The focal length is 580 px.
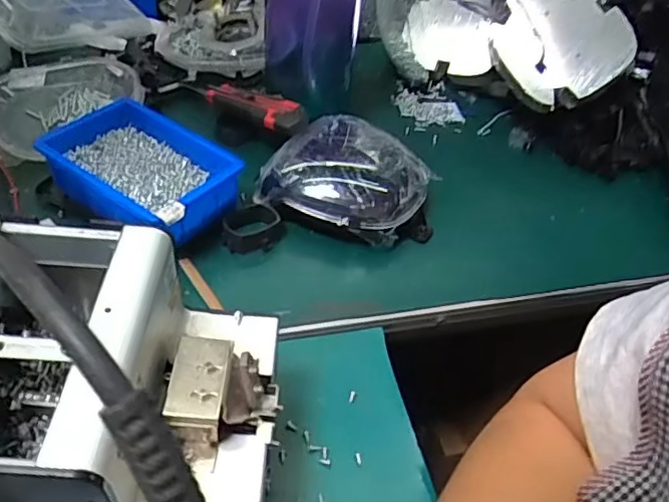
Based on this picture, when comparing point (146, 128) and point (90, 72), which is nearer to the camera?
point (146, 128)

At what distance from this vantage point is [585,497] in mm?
290

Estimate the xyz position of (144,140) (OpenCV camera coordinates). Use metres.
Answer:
(-0.170, -0.099, 0.520)

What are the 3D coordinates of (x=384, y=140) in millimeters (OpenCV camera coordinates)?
(45, -101, 533)

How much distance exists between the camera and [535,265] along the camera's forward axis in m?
0.564

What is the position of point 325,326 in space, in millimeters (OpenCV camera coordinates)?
(-7, 57, 438)

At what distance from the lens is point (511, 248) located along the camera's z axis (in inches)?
21.99

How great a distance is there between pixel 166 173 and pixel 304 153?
0.391 feet

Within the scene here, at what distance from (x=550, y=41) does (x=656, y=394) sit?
0.415m

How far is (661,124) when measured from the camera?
2.025ft

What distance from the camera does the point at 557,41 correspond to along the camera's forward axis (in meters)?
0.585

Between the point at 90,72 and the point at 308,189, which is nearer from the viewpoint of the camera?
the point at 308,189

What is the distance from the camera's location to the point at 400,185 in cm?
50.0

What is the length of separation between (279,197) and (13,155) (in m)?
0.256

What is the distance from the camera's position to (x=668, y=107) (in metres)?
0.617

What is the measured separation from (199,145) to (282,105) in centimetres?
9.3

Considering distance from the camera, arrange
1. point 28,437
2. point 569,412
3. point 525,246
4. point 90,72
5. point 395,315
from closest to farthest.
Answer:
point 28,437, point 569,412, point 395,315, point 525,246, point 90,72

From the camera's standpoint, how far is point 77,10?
23.91 inches

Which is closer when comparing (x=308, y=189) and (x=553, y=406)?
(x=553, y=406)

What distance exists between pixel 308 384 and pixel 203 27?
474 mm

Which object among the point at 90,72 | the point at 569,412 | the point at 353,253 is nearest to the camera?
the point at 569,412

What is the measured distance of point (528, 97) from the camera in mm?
608

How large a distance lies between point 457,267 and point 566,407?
0.204m
